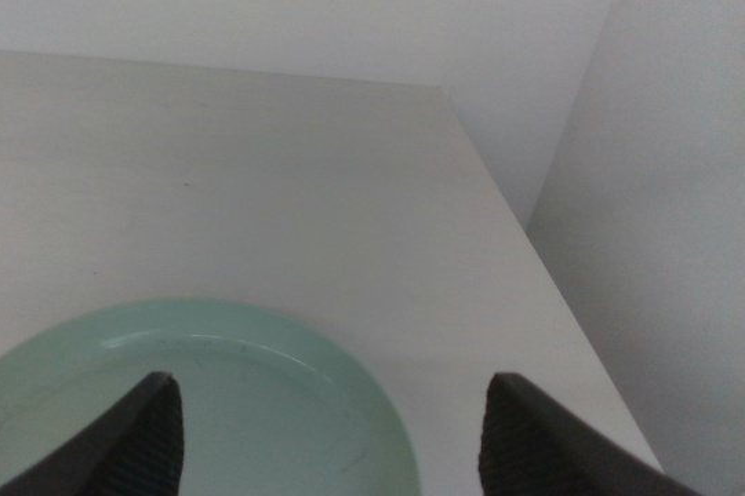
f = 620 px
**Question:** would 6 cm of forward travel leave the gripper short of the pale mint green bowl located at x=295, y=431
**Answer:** Yes

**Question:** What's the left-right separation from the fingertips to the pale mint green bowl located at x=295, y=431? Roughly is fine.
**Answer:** Around 0.01 m to the left.

